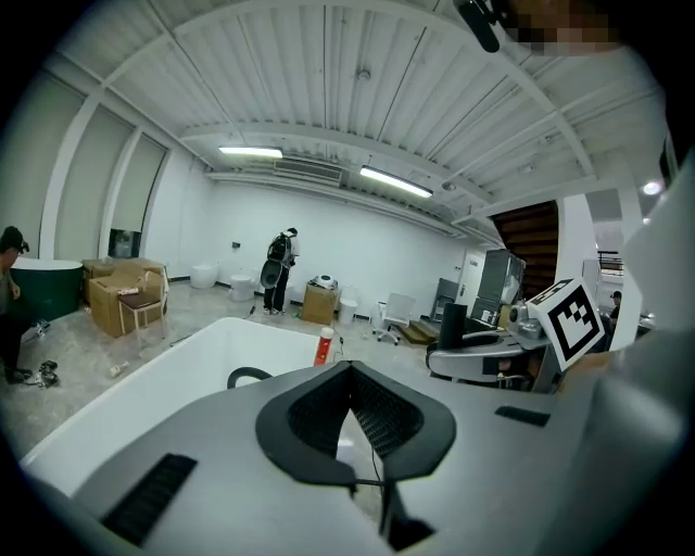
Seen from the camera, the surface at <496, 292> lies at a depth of 202.7 cm.
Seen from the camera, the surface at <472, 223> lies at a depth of 308.2 cm.
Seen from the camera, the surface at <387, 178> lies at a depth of 220.5 cm.
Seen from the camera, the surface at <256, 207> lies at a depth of 323.3 cm.
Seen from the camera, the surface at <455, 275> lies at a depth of 384.7 cm.
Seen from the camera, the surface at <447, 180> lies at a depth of 193.8 cm.
